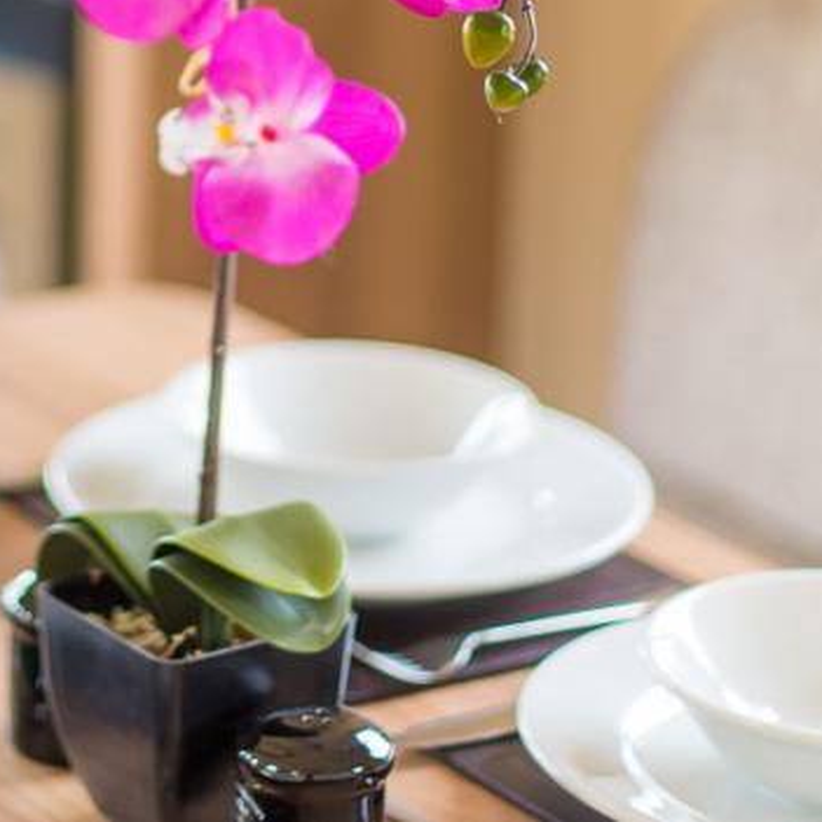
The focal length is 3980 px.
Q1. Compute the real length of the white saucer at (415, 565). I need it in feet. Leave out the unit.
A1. 0.8

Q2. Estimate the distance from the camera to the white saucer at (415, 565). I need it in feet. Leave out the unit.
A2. 5.4

